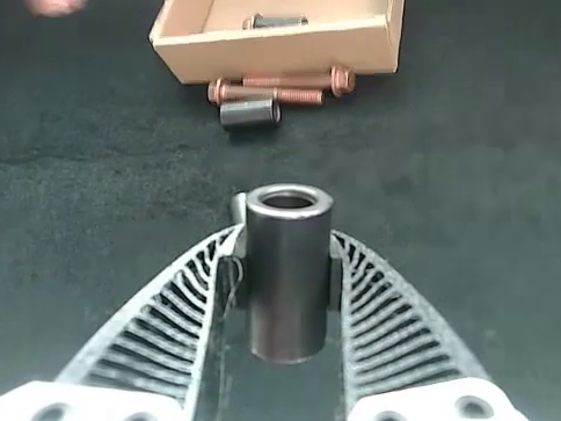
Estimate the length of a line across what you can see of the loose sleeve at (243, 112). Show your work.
Actual size ≈ 3.8 cm
Edges: (219, 114), (279, 110)
Apparent size = √((279 - 219)² + (114 - 110)²) = 60 px
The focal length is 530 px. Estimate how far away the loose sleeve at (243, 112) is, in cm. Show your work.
Depth = focal length × actual size / apparent size = 530 × 3.8 / 60 = 33.6 cm
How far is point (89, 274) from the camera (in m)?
0.304
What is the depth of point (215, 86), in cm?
35.1
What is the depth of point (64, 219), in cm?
33.5
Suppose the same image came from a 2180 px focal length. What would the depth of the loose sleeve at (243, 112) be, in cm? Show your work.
Depth = focal length × actual size / apparent size = 2180 × 3.8 / 60 = 138.1 cm
